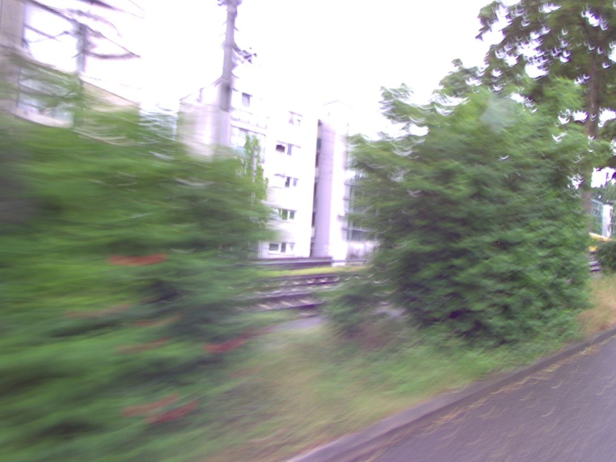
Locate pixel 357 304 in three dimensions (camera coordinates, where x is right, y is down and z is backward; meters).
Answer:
(1.16, 1.63, -10.30)

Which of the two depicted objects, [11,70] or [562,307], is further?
[562,307]

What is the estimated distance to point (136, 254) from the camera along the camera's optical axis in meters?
2.86

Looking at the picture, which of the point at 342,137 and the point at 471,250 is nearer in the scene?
the point at 471,250

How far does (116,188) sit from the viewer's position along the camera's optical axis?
9.16 ft

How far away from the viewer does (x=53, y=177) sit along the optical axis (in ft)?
8.02

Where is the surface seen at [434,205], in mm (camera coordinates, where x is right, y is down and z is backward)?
(1421, -277, -4976)

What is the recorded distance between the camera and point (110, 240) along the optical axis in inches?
103

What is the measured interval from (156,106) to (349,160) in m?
2.62

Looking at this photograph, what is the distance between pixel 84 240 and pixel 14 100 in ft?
3.03

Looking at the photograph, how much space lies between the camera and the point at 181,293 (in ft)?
34.2

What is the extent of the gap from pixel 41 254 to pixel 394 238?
3966 mm

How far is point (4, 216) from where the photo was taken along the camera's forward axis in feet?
8.37

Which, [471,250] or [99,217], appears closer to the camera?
[99,217]

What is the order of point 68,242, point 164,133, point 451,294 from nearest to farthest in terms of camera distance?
point 68,242 → point 164,133 → point 451,294

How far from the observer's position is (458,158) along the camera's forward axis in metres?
4.59

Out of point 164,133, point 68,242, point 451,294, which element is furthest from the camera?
point 451,294

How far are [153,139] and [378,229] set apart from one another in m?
3.27

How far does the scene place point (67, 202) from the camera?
2.49 metres

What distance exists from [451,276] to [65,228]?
4.03m

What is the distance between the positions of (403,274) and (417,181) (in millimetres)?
1156

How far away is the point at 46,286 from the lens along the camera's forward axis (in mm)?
2259

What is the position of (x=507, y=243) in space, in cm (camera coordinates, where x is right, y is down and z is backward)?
(242, 15, -536)
